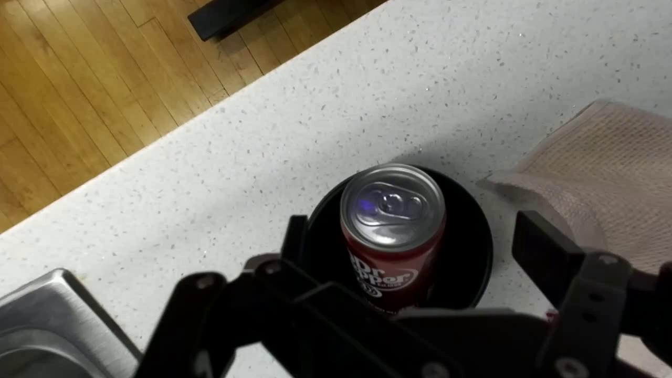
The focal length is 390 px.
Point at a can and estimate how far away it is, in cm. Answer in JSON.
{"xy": [395, 262], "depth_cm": 20.5}
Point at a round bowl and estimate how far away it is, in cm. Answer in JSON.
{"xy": [469, 247], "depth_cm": 25.2}
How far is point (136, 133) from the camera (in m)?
1.206
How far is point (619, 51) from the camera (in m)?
0.287
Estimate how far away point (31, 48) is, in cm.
112.6
